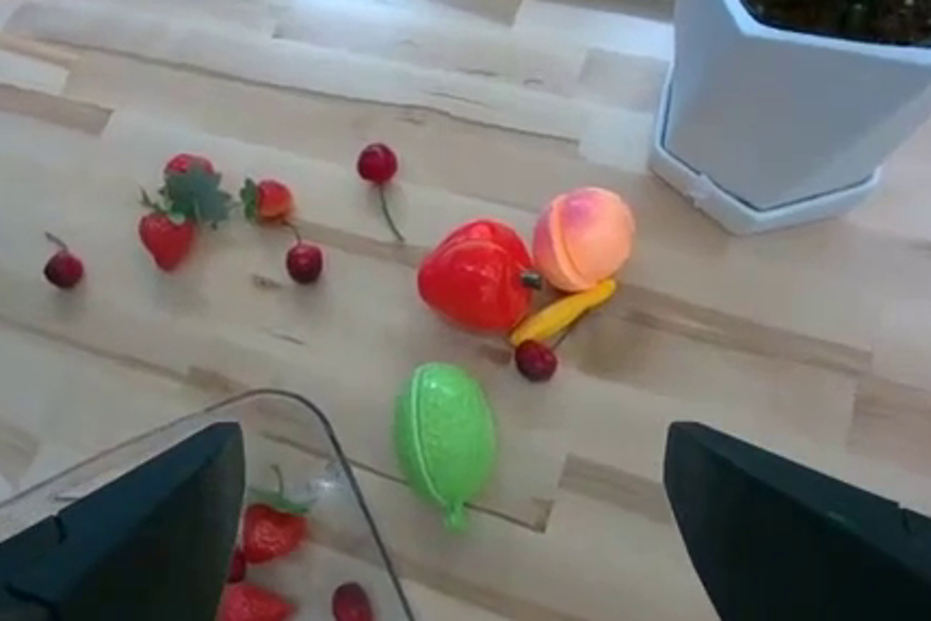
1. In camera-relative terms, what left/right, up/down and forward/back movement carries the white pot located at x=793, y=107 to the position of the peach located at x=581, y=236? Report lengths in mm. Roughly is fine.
left: 79 millimeters / down: 49 millimeters / forward: 62 millimeters
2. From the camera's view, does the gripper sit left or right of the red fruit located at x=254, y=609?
right
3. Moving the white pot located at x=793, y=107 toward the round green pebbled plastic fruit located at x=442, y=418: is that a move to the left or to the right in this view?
left
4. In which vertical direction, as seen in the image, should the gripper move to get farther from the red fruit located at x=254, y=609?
up
